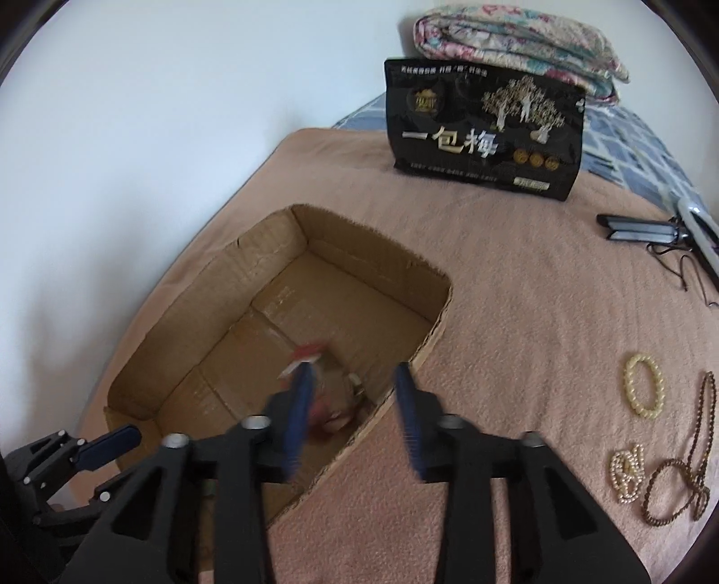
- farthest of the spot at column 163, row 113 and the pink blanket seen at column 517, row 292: spot at column 163, row 113
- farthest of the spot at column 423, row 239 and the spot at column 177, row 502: spot at column 423, row 239
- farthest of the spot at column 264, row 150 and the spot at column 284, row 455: spot at column 264, row 150
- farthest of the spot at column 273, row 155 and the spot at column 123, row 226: spot at column 273, row 155
